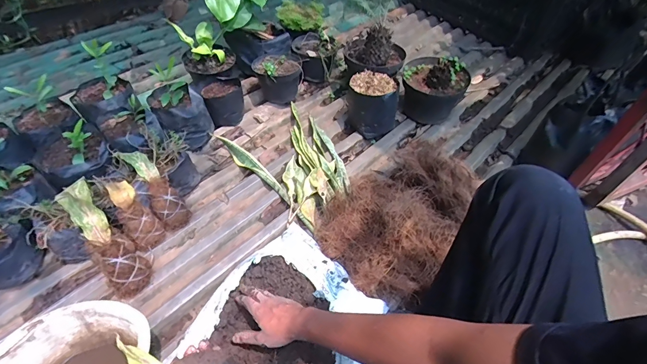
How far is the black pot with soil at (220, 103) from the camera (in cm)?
113.5
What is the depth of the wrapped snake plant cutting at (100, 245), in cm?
74.0
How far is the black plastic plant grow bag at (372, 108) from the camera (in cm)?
110.7
